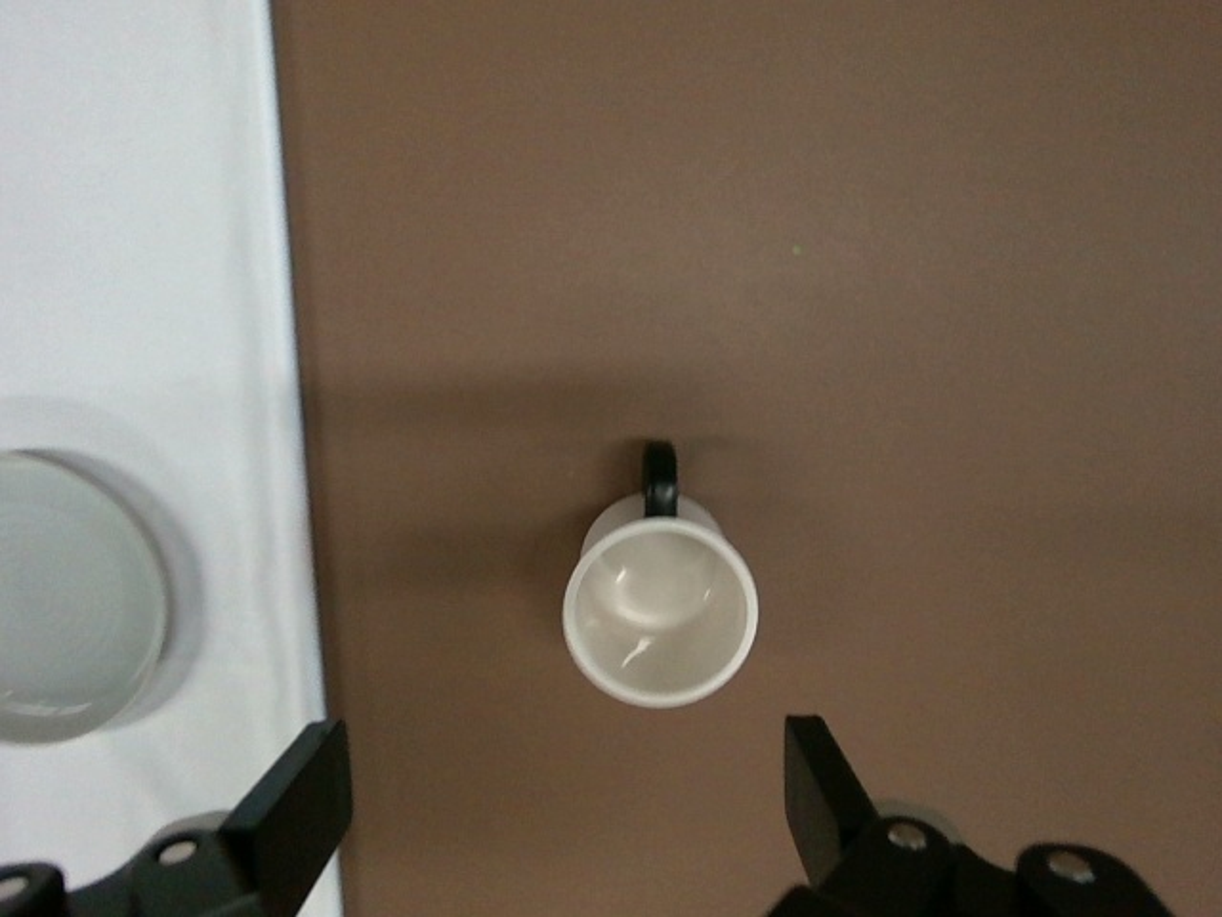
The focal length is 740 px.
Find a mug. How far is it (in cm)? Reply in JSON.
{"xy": [661, 612], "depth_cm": 44.0}
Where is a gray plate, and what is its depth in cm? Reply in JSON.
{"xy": [67, 597], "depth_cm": 44.9}
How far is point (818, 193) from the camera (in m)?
0.401
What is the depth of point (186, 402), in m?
0.429
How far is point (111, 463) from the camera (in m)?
0.436
